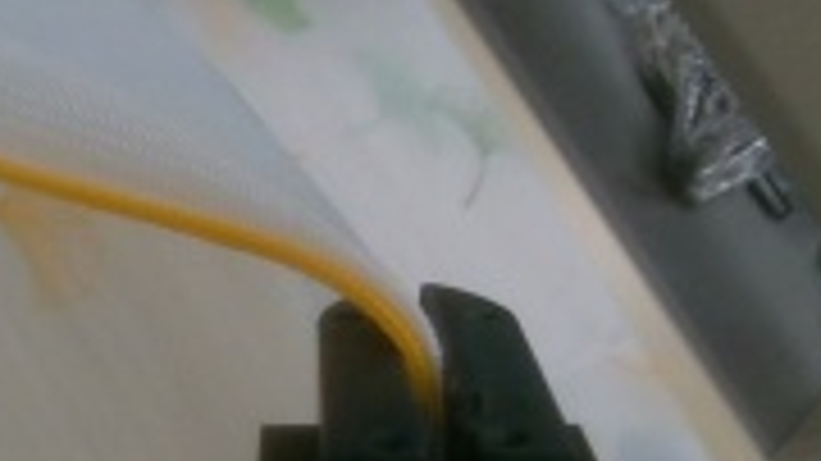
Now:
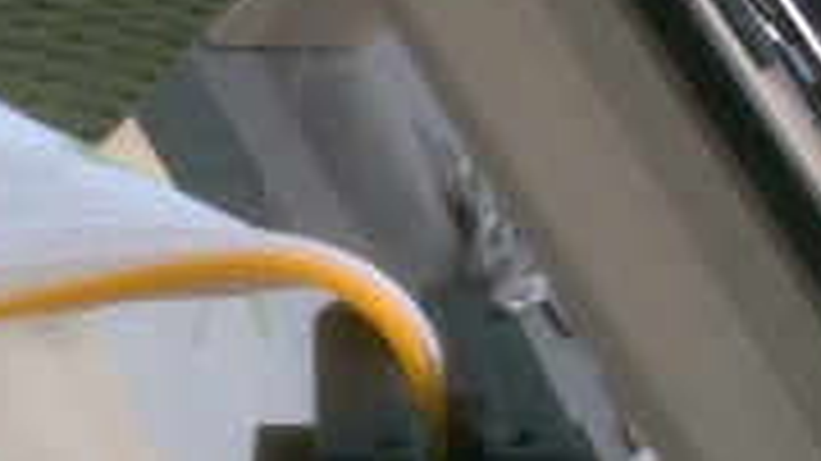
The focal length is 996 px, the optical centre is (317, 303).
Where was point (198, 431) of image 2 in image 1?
[499, 228]
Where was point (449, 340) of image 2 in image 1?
on the gripper
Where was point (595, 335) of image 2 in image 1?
out of view
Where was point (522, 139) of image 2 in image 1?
out of view
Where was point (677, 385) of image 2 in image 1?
out of view
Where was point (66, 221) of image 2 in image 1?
moved
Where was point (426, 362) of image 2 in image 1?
on the gripper
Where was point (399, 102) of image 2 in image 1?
out of view
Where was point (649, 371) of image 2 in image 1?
out of view
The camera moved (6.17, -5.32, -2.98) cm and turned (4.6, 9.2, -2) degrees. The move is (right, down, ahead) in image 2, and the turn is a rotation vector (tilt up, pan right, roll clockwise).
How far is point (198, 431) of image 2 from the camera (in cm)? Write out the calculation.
Same point in image 1: (499, 228)
Lens distortion: small
Corrected for the turn = (499, 228) rotated by (-4.6, -9.2, 2) degrees = (338, 312)
Parallax in x = 338 − 198 = 140 px
Pixels from centre = 338 − 317 = 21 px
Depth = (focal length × move right − pixels from centre × move ahead) / parallax = (996 × 6.17 − 21 × (-2.98)) / 140 = (6145.32 − (-62.58)) / 140 = 6207.9 / 140 = 44.3 cm
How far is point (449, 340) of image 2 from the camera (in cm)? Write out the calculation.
Same point in image 1: it moves with the camera, so can't triangulate
Estimated depth ≈ 9.8 cm
